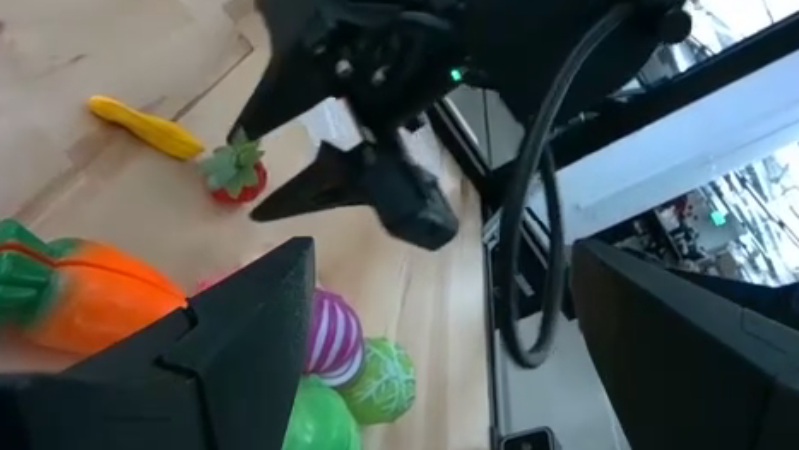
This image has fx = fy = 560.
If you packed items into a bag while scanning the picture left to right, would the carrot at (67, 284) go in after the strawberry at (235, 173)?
no
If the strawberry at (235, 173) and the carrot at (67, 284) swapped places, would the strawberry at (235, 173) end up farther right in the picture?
no
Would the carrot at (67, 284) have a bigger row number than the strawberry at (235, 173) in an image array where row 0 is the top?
yes
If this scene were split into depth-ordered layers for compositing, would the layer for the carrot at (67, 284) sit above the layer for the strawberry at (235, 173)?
yes
